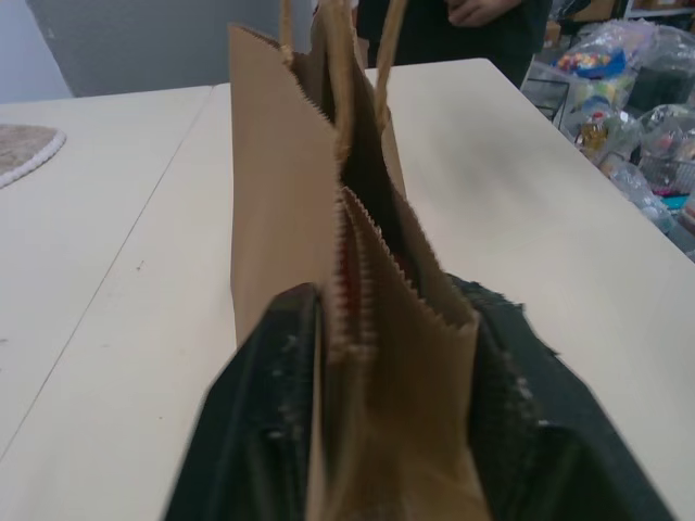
Now determine: the spot at (123,327) or the spot at (484,333), which is farther from the camera?
(A) the spot at (484,333)
(B) the spot at (123,327)
Answer: B
Determine whether the spot at (475,140) is positioned farther from the camera than the spot at (17,327).
(A) No
(B) Yes
Answer: B
The spot at (512,141) is how far from the camera?
(A) 17.3 cm
(B) 41.2 cm
(C) 63.7 cm
(D) 26.7 cm
Answer: B
Range to the spot at (603,218)?
(A) 31.2 cm
(B) 14.7 cm
(C) 21.4 cm
Answer: A
